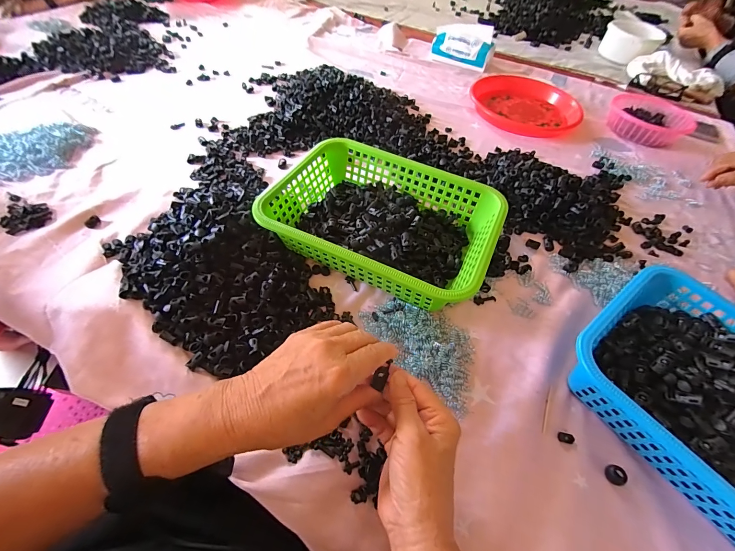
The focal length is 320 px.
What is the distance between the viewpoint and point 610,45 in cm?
99.8

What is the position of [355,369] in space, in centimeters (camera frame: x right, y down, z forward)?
(-0.9, 7.2, 24.3)

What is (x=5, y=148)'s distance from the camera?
53.7 centimetres

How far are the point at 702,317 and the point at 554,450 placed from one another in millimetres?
243

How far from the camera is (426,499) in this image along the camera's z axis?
8.91 inches

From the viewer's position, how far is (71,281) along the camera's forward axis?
39.9 centimetres

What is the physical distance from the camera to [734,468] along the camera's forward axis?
29.2cm

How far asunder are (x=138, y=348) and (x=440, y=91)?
2.720 feet

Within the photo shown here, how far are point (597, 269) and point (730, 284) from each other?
0.657 feet

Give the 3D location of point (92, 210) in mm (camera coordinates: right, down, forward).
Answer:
(-415, -98, 479)

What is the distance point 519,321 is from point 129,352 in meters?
0.473

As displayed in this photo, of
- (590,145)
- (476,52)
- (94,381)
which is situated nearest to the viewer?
(94,381)

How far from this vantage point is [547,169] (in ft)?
1.804

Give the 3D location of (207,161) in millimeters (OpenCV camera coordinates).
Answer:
(-284, -202, 564)

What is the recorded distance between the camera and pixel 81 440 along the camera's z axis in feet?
0.681

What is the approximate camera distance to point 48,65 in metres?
0.722

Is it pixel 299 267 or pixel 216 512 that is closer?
pixel 216 512

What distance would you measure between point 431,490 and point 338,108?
0.655 metres

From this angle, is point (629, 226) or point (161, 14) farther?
point (161, 14)

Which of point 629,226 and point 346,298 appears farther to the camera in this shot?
point 629,226

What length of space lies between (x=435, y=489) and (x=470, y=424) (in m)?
0.127

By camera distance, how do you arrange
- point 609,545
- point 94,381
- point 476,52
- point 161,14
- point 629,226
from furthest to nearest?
point 161,14, point 476,52, point 629,226, point 94,381, point 609,545

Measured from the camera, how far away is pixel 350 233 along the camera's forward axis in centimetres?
44.1
